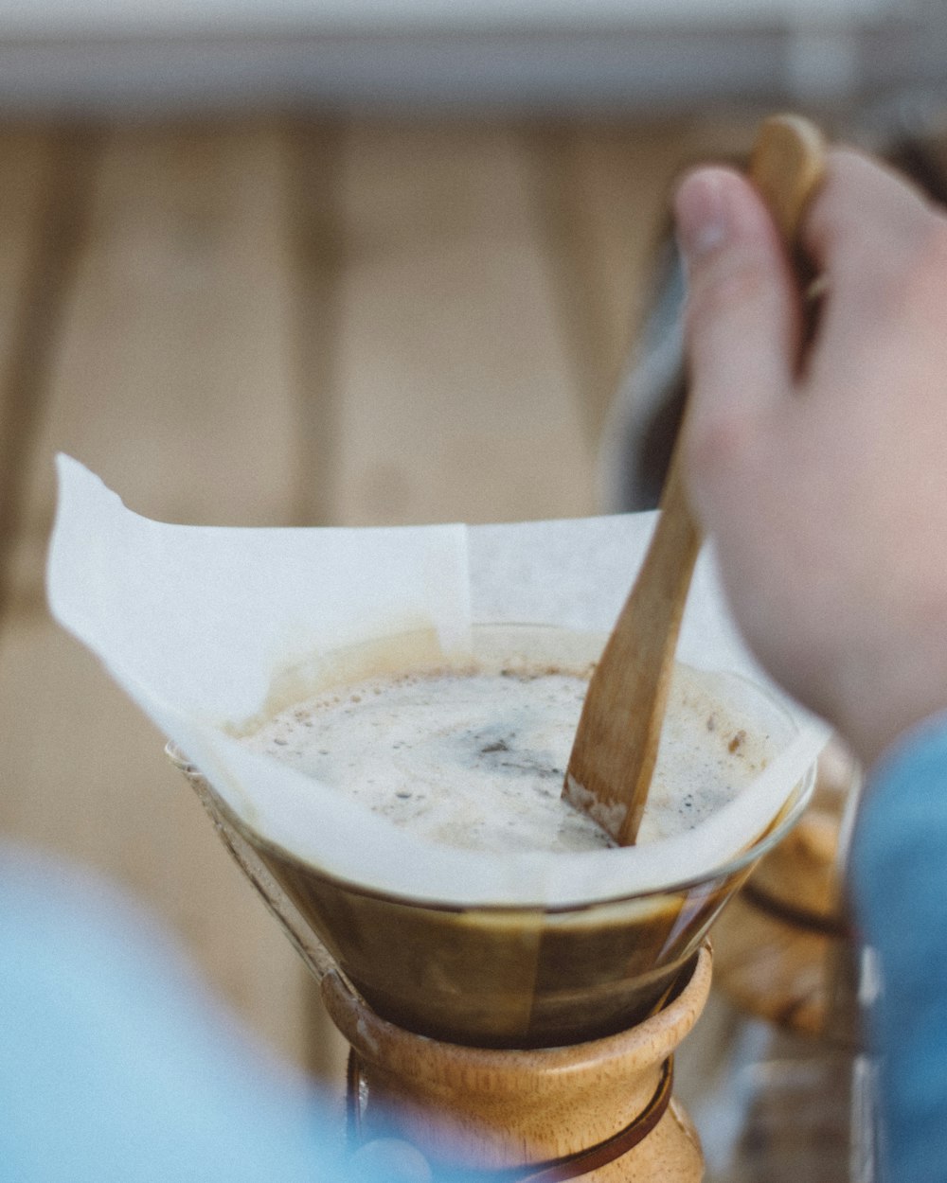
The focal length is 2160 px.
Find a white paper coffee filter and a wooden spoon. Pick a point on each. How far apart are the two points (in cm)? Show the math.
White paper coffee filter: at (373, 592), depth ≈ 50.0 cm
Wooden spoon: at (669, 558), depth ≈ 44.3 cm
Difference across the image ≈ 6.4 cm
Depth difference = 50.0 - 44.3 = 5.7 cm
Straight-line distance = sqrt(difference across the image^2 + depth difference^2) = sqrt(6.4^2 + 5.7^2) = 8.6 cm
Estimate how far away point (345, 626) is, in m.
0.499
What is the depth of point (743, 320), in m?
0.423
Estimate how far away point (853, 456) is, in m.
0.403
